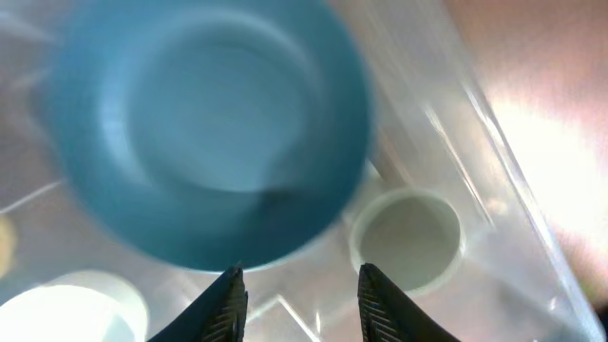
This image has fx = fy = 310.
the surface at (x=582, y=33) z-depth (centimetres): 28.8
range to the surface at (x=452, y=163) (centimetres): 30.0
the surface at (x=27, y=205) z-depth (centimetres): 26.4
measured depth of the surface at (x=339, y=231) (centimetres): 30.2
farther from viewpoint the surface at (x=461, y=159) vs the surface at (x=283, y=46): surface at (x=461, y=159)
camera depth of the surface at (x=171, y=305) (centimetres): 29.9
